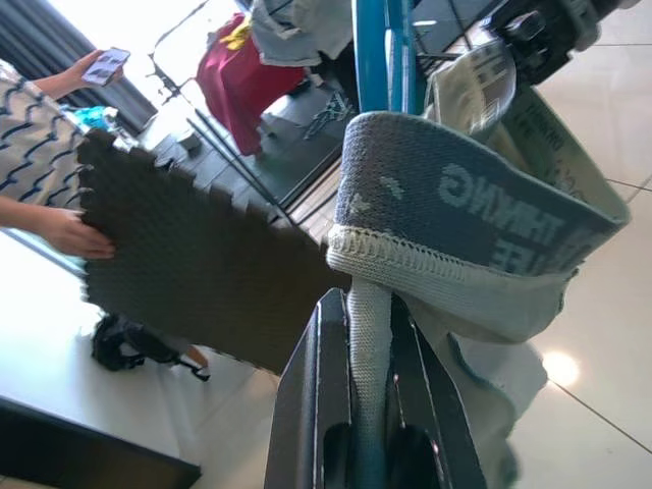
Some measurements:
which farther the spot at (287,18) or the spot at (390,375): The spot at (287,18).
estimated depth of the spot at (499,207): 11 centimetres.
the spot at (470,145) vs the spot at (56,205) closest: The spot at (470,145).
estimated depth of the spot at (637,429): 82 centimetres.
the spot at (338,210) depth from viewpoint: 9 centimetres.
